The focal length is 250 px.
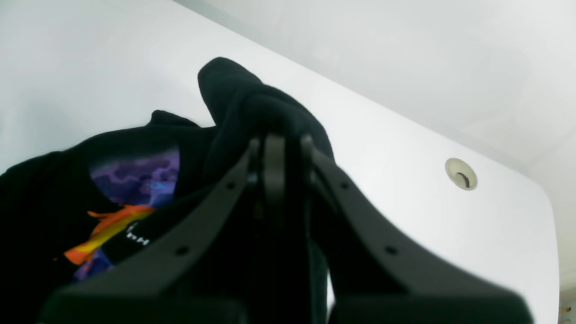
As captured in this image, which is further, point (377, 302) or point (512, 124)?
point (512, 124)

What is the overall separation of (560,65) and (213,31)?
2.141 feet

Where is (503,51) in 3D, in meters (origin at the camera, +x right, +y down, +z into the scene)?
(0.385, -0.197, 0.435)

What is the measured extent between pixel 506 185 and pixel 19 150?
0.873m

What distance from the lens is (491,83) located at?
0.477 meters

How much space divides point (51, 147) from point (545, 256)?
864 millimetres

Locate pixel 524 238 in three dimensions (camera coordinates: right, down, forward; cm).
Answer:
(46.7, 15.1, 48.2)

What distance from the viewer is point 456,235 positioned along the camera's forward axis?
43.9 centimetres

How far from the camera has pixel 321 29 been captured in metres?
0.513

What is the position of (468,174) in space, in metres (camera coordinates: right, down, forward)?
(0.384, 0.027, 0.522)

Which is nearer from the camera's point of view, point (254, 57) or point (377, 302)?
point (377, 302)

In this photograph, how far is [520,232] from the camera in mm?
486

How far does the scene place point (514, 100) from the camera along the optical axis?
481 millimetres

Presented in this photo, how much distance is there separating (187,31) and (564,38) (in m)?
0.671

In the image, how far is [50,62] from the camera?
0.390 meters

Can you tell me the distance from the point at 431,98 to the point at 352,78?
0.175m

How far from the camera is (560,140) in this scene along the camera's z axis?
0.502m

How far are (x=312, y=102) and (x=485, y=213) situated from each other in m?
0.409

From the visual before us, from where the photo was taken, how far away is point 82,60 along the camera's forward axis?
408 millimetres

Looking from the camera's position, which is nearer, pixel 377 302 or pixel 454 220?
pixel 377 302

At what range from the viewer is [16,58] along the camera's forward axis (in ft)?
1.238
